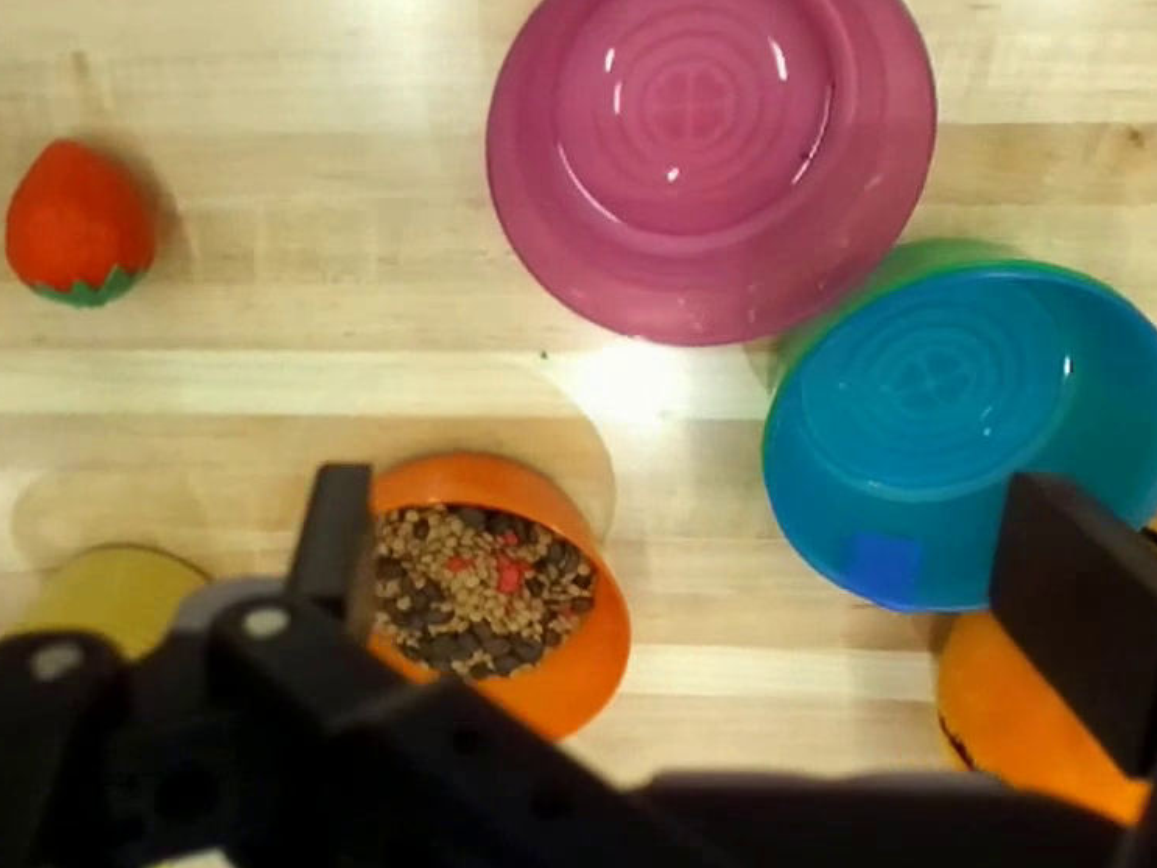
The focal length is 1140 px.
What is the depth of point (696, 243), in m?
0.364
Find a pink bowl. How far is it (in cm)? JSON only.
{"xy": [704, 122], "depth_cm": 34.6}
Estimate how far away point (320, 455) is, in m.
0.425
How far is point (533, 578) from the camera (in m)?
0.420
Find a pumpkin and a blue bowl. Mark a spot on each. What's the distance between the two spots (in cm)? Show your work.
Pumpkin: pixel (1016, 711), depth ≈ 38.5 cm
Blue bowl: pixel (928, 377), depth ≈ 38.3 cm
Gap across the image ≈ 11.6 cm
Depth gap = 38.5 - 38.3 = 0.2 cm
Straight-line distance = sqrt(gap across the image^2 + depth gap^2) = sqrt(11.6^2 + 0.2^2) = 11.6 cm
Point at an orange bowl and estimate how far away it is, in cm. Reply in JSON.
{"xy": [570, 658], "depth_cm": 43.1}
